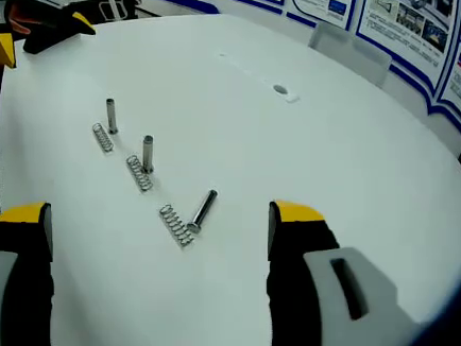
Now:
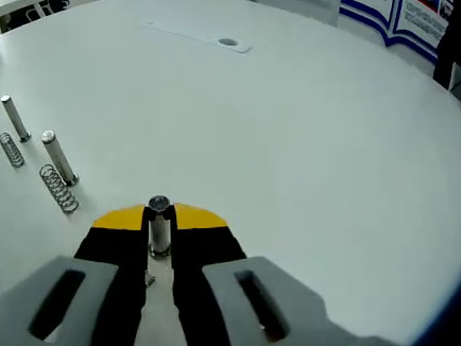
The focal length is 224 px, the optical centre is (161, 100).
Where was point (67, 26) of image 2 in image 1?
[149, 36]
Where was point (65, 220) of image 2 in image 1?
[141, 194]
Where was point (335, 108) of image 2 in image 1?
[348, 165]
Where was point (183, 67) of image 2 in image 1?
[242, 104]
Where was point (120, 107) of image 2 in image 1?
[191, 126]
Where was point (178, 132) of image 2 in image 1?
[229, 155]
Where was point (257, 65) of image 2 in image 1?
[299, 115]
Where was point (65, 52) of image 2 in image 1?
[147, 65]
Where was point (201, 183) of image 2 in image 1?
[236, 192]
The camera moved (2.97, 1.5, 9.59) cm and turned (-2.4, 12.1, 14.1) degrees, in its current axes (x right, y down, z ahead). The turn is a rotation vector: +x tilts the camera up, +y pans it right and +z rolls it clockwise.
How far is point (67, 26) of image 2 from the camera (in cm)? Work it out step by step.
Same point in image 1: (149, 36)
Lens distortion: too large to triangulate
Depth ≈ 59.3 cm
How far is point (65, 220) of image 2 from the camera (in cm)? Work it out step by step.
Same point in image 1: (141, 194)
Lens distortion: too large to triangulate
Depth ≈ 15.0 cm
